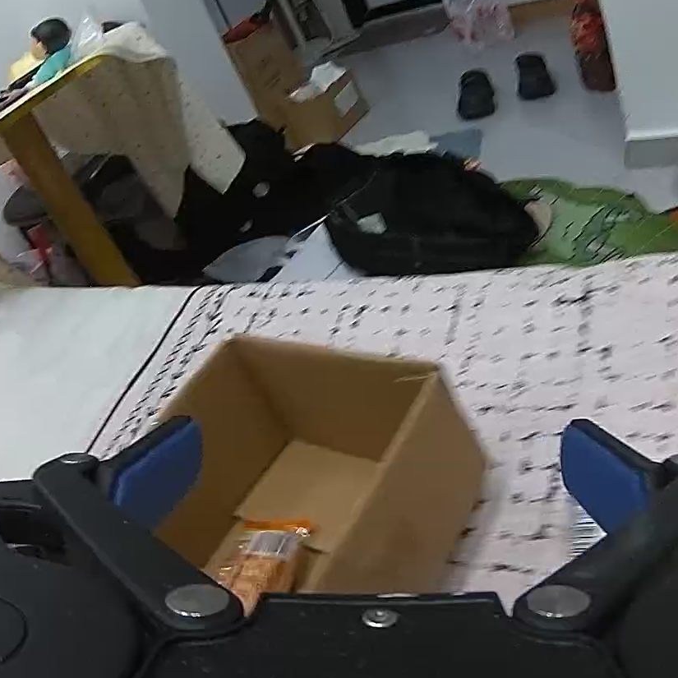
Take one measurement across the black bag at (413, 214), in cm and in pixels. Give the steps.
Real size ≈ 38.3 cm
Endpoints: (327, 217), (526, 211)
Apparent size = √((526 - 327)² + (217 - 211)²) = 199 px
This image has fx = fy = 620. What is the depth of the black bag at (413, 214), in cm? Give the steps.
Depth = focal length × real size / apparent size = 620 × 38.3 / 199 = 119.3 cm
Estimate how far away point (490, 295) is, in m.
0.45
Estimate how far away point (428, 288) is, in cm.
48.8
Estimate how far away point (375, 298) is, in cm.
50.7
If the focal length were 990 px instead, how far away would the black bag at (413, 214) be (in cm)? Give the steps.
Depth = focal length × real size / apparent size = 990 × 38.3 / 199 = 190.5 cm
